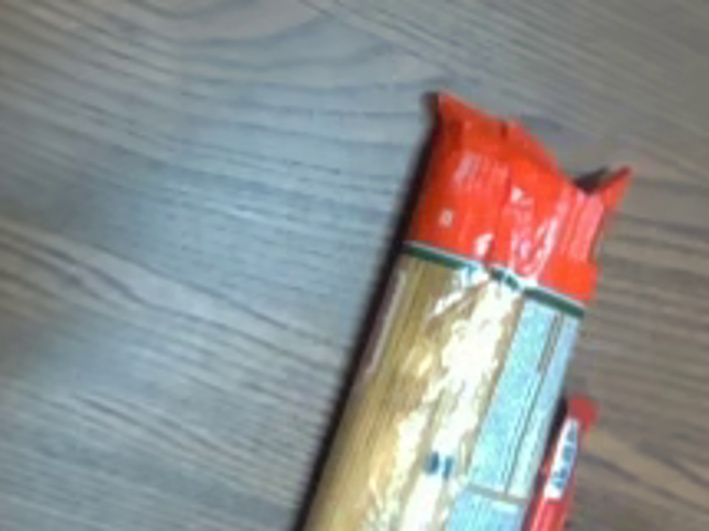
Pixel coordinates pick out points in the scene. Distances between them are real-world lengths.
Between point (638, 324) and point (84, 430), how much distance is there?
245 mm

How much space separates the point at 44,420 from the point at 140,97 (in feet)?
0.42

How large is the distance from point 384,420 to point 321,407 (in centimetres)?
3.1

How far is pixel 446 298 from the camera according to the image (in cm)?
42.6

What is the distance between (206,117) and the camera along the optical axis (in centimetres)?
42.4

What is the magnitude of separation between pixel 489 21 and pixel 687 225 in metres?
0.13

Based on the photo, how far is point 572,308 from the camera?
0.44m

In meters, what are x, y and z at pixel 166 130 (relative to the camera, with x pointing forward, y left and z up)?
(0.419, 0.075, 0.054)

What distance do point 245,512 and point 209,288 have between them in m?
0.09

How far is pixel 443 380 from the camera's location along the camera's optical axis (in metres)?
0.42

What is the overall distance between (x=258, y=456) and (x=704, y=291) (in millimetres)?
217

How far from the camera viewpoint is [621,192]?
1.495 feet

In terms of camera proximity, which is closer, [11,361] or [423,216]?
[11,361]

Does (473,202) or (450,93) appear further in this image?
(450,93)

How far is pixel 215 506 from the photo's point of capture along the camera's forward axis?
0.43m

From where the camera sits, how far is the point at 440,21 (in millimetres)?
454

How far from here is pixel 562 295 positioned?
435 millimetres

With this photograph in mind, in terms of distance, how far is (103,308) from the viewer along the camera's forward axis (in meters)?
0.41

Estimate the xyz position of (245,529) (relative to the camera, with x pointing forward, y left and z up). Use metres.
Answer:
(0.438, 0.044, -0.104)

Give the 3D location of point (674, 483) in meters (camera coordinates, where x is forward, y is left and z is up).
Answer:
(0.500, -0.142, -0.096)
